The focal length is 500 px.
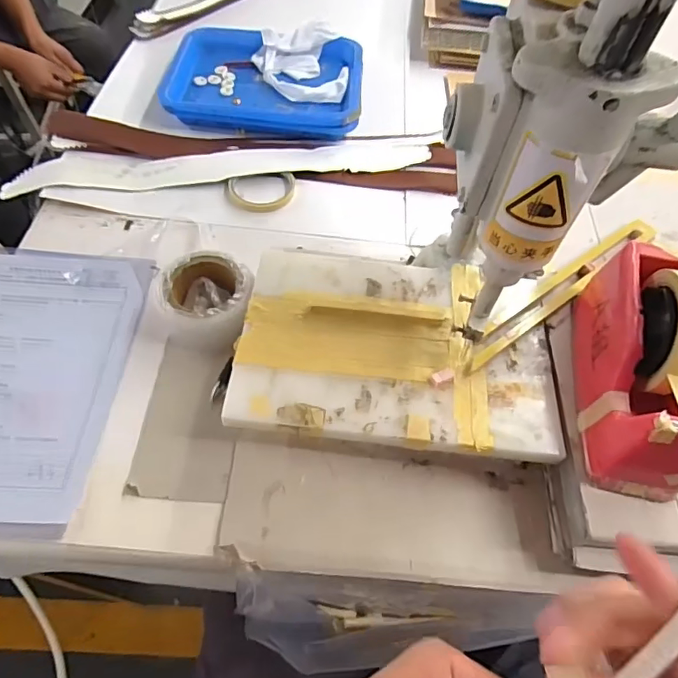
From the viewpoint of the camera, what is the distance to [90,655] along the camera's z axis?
0.914 m

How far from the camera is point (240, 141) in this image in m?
0.701

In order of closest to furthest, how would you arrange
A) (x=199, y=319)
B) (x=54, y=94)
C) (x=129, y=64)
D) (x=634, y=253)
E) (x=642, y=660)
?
(x=642, y=660) → (x=634, y=253) → (x=199, y=319) → (x=129, y=64) → (x=54, y=94)

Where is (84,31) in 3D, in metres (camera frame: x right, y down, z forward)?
(-0.619, -0.750, 1.223)

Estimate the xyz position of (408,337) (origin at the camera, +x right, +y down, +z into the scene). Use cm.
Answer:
(6.7, -0.1, 48.6)

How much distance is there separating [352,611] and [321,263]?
39.6cm

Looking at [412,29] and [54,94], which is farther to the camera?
[54,94]

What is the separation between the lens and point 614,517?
0.408m

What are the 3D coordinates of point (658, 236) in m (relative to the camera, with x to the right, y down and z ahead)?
(0.370, -0.119, 0.583)

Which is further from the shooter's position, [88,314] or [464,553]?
[88,314]

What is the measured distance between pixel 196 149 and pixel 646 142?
0.549 m

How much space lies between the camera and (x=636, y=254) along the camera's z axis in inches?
17.25

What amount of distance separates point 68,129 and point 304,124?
312 mm

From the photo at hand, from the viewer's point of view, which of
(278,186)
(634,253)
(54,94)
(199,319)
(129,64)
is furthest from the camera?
(54,94)

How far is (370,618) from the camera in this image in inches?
22.18

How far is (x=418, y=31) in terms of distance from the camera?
2.818ft

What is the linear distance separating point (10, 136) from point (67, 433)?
4.630ft

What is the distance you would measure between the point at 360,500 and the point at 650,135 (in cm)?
36.0

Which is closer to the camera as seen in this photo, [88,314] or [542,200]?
[542,200]

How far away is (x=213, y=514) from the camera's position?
44.3 cm

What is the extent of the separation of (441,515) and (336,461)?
0.352 ft

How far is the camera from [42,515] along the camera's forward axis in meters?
0.431

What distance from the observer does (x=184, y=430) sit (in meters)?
0.484
